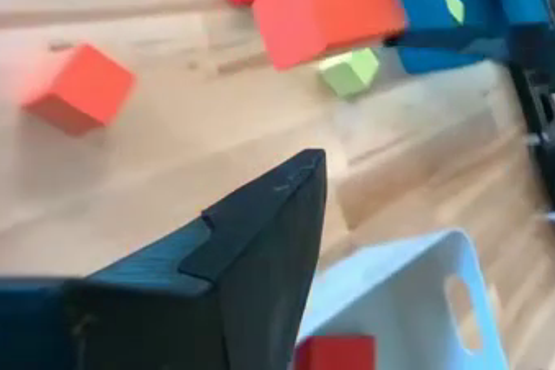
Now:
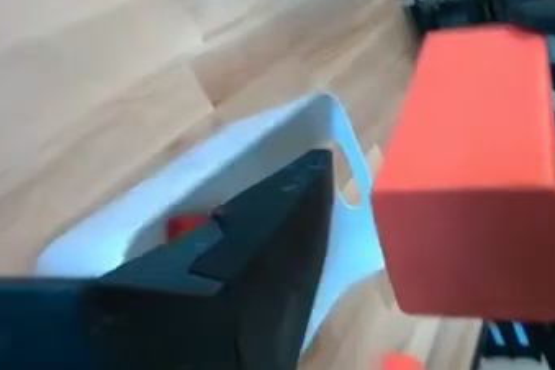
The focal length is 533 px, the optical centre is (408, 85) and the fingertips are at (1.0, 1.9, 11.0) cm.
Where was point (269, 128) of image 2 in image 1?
[399, 262]
